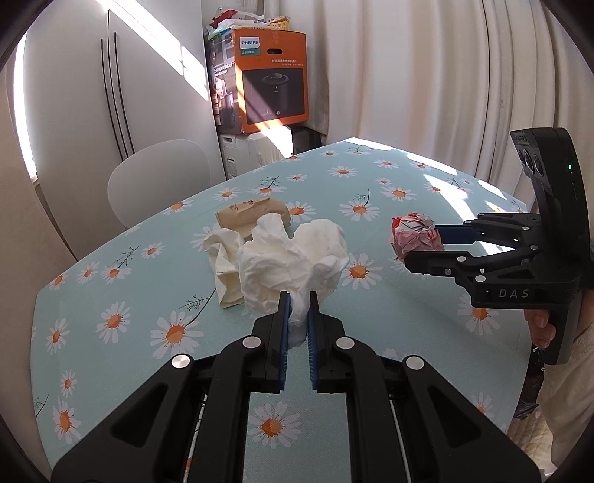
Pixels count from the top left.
(1) Does the surface at (227, 248) lie farther from the camera than the surface at (137, 197)? (yes/no)
Solution: no
(2) please estimate depth for the crumpled white tissue at (293, 260)
Solution: 125 millimeters
(3) depth check: the surface at (310, 308) beyond the surface at (360, 354)? (yes/no)
Solution: yes
(4) please estimate depth for the surface at (481, 169)
Solution: 619 millimeters
(5) The crumpled white tissue at (293, 260) is how far from the surface at (310, 308)?
Solution: 30 millimeters
(6) I want to know how far the surface at (480, 221) is from the camera.
Solution: 160 millimeters
(7) Work out how far the surface at (303, 97) is from the camera's viewpoint.
Solution: 1058 millimeters
(8) In three-dimensional space, how far apart are the surface at (481, 169) and the surface at (137, 197)?
Solution: 1245 millimeters
